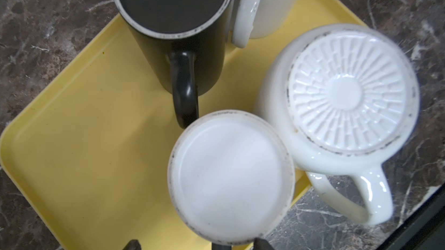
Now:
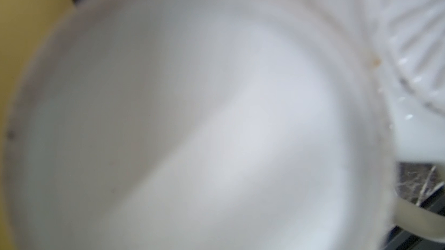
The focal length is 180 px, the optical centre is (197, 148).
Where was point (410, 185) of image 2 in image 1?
hidden
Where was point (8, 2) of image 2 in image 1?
[117, 92]
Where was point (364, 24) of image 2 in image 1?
[289, 116]
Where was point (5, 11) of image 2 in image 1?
[115, 97]
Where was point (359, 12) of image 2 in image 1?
[287, 112]
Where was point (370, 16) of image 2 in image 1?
[291, 114]
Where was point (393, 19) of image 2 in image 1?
[300, 115]
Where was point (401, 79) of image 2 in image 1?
[307, 136]
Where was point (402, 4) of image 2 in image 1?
[303, 109]
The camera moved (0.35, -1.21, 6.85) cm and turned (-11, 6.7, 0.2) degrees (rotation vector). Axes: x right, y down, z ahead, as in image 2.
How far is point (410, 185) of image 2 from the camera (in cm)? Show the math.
Match in image 1: hidden, so can't triangulate
Estimated depth ~ 14.6 cm
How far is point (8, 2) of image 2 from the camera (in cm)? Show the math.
Match in image 1: (117, 92)
Lens distortion: small, but non-square pixels can throw off triangulation
Estimated depth ~ 11.5 cm
